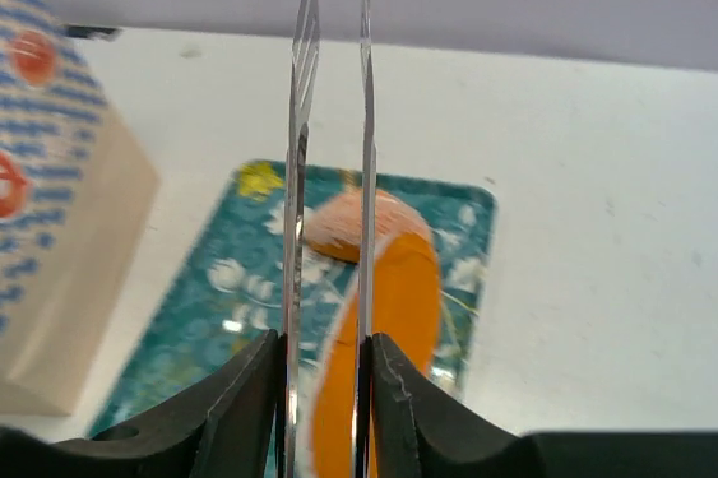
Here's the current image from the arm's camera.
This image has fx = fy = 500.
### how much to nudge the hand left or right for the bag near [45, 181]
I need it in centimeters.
I'd say 22.3 centimeters left.

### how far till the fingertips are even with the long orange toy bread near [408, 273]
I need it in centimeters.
Roughly 16.4 centimeters ahead of the tips.

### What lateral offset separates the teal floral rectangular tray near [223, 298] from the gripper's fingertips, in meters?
Roughly 0.104 meters left for the teal floral rectangular tray near [223, 298].

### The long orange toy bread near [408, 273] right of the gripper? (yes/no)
Yes.

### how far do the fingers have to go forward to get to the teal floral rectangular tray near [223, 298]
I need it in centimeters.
Looks like 19.5 centimeters.

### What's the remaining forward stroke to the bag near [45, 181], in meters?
0.219 meters ahead.

